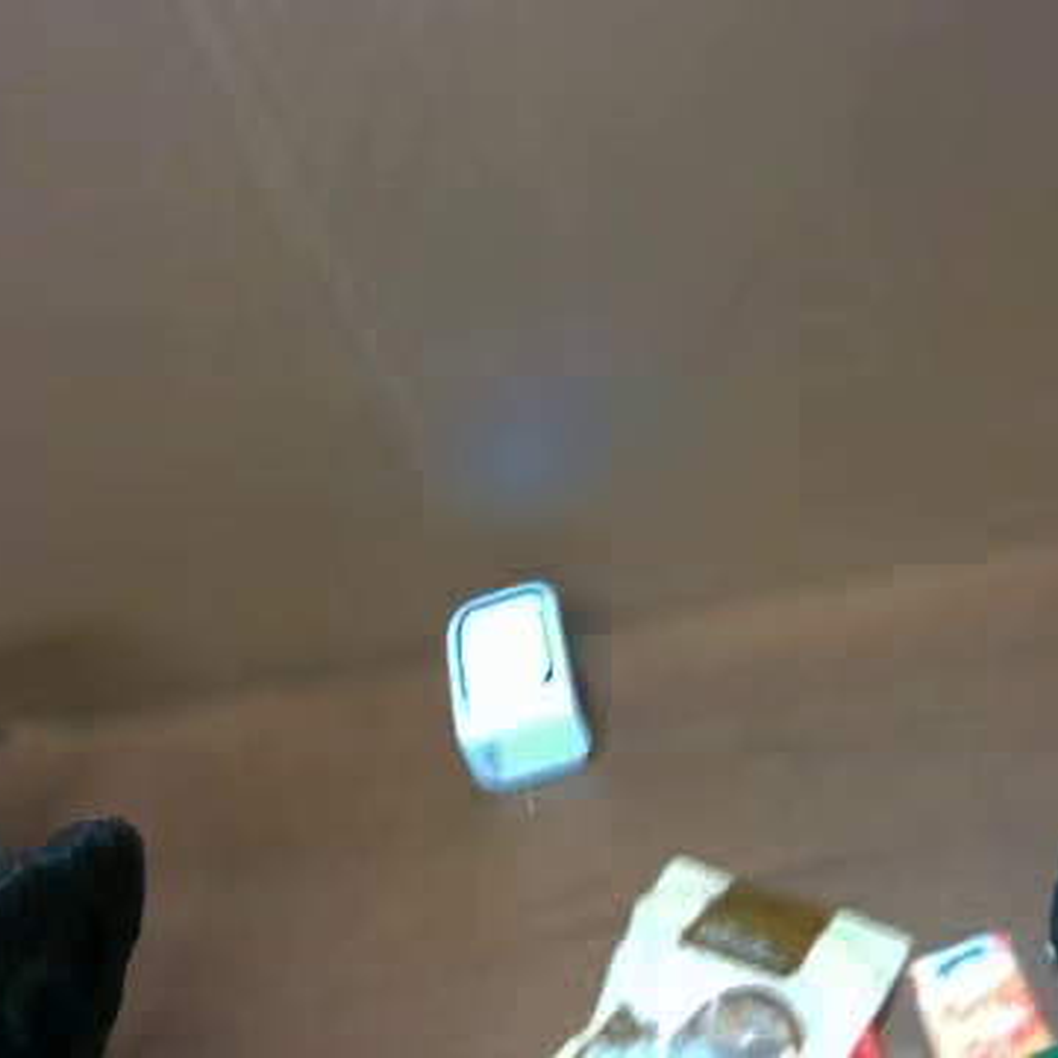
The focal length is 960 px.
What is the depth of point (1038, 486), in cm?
71.1
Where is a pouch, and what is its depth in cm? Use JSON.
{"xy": [745, 956], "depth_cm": 52.9}
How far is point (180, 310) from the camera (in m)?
0.701
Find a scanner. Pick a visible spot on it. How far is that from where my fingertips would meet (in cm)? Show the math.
Where the fingertips would meet: pixel (601, 875), depth ≈ 9.5 cm
Scanner: pixel (515, 692), depth ≈ 69.7 cm
Ahead = object depth - fingertip depth = 69.7 - 9.5 = 60.2 cm
Right of the fingertips ≈ -6.4 cm
Down from the fingertips ≈ 8.7 cm
Distance = sqrt(ahead^2 + right^2 + down^2) = sqrt(60.2^2 + (-6.4)^2 + 8.7^2) = 61.2 cm
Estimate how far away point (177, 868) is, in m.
0.775
